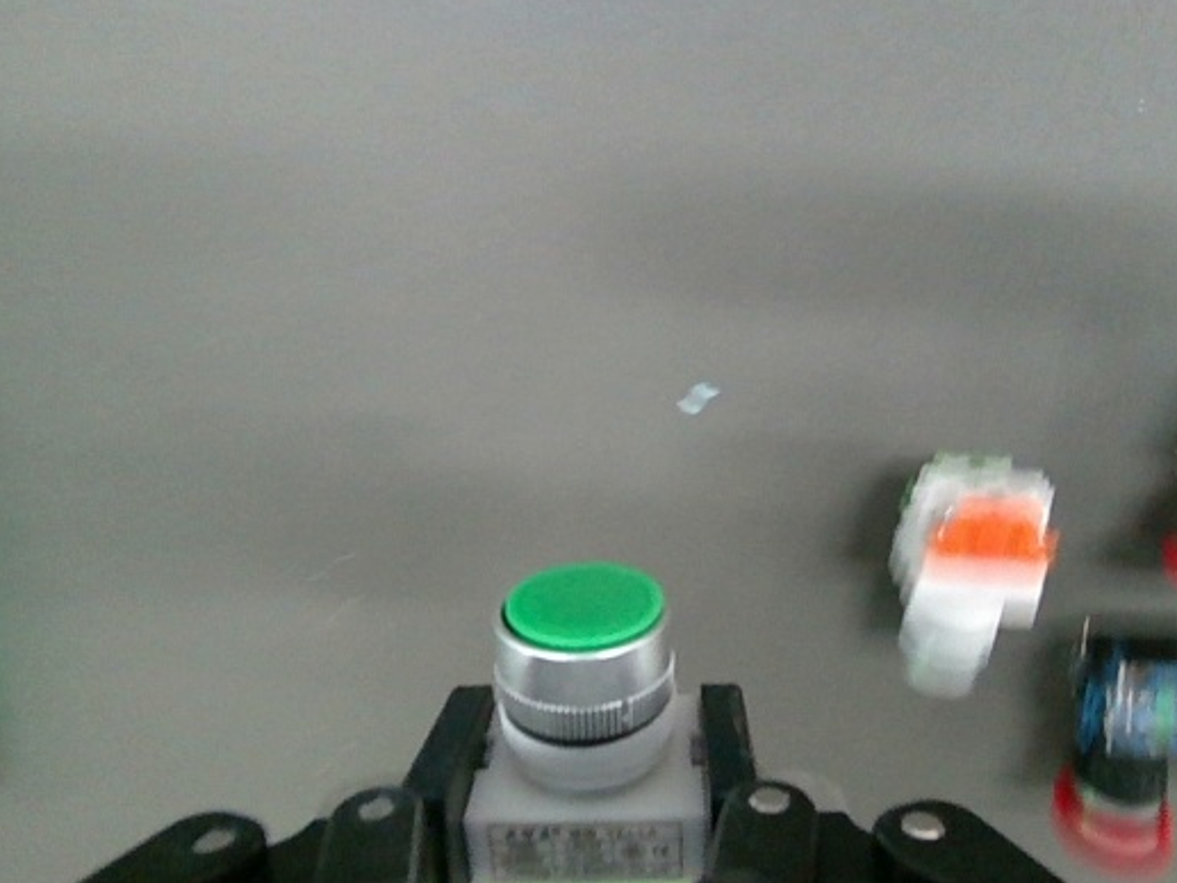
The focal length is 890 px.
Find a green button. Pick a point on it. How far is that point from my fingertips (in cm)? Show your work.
Where the fingertips would meet: at (598, 773), depth ≈ 16.4 cm
Green button: at (579, 606), depth ≈ 13.2 cm
Forward = object depth − fingertip depth = 13.2 − 16.4 = -3.2 cm
Right of the fingertips ≈ -0.1 cm
Down from the fingertips ≈ -3.7 cm
Total distance = √(forward² + right² + down²) = √((-3.2)² + (-0.1)² + (-3.7)²) = 4.9 cm
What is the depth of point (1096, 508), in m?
0.273
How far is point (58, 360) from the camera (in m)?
0.264
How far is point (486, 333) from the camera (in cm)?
25.5
